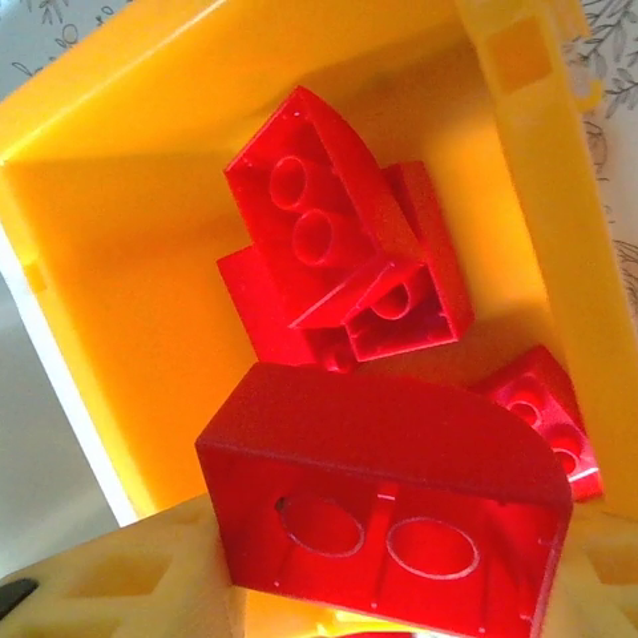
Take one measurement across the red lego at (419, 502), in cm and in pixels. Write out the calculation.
Physical span ≈ 5.0 cm
Opposite edges: (198, 453), (564, 535)
Span in pixels = √((564 − 198)² + (535 − 453)²) = 375 px
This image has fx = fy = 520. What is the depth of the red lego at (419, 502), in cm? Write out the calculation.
Distance = focal length × physical span / span in pixels = 520 × 5.0 / 375 = 6.9 cm
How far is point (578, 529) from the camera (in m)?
0.074
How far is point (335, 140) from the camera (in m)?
0.118
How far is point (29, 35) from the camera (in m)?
0.202
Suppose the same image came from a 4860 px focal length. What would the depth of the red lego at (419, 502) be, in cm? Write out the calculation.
Distance = focal length × physical span / span in pixels = 4860 × 5.0 / 375 = 64.8 cm
